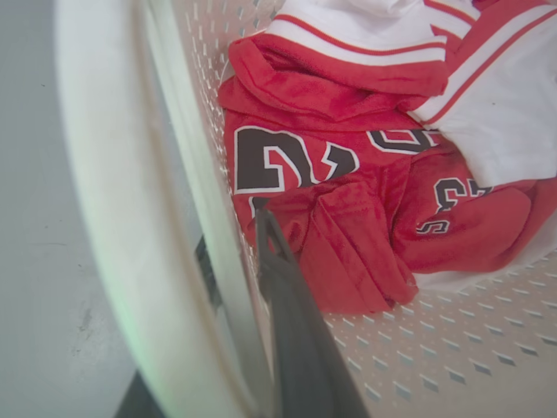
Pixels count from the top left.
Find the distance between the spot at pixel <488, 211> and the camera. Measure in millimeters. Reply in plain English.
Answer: The spot at pixel <488, 211> has a depth from the camera of 185 millimeters.
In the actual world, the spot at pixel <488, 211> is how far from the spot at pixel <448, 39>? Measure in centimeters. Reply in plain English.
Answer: The actual distance between the spot at pixel <488, 211> and the spot at pixel <448, 39> is close to 10.5 centimeters.
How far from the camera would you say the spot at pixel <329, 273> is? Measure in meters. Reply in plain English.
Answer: The camera is separated from the spot at pixel <329, 273> by 0.172 meters.
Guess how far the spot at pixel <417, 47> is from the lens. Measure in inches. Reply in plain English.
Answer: Looking through the camera, the spot at pixel <417, 47> is about 6.5 inches away.
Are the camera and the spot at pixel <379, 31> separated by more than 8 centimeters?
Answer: Yep
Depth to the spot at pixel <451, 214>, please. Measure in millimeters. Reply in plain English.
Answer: From the lens, the spot at pixel <451, 214> is about 186 millimeters away.
